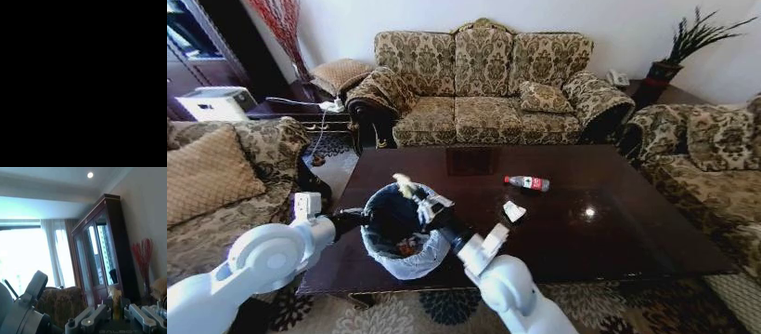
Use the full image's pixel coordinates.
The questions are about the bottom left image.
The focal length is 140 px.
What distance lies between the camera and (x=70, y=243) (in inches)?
169.22

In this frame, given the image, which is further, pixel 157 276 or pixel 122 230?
pixel 122 230

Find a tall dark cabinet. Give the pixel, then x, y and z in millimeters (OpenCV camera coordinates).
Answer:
[105, 249], at (449, -8, 2834)

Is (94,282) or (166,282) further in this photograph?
(94,282)

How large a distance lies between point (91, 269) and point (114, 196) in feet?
4.416

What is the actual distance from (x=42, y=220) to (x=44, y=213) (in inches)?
20.45

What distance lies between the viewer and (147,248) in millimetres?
2393

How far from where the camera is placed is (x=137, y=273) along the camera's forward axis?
2.733 metres

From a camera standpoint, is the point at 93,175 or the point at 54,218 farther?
the point at 54,218

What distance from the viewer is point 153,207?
7.487 ft

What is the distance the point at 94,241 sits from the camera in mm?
3137

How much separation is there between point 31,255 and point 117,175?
8.676 feet

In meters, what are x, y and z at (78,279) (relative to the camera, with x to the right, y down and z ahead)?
(-0.127, 0.617, 4.061)

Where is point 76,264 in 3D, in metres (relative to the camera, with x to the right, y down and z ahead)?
(-0.190, 0.301, 4.164)

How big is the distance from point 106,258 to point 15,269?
2.313 meters

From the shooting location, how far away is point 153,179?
2.240 meters

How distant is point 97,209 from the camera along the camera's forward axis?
2.907m

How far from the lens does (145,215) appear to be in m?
2.444
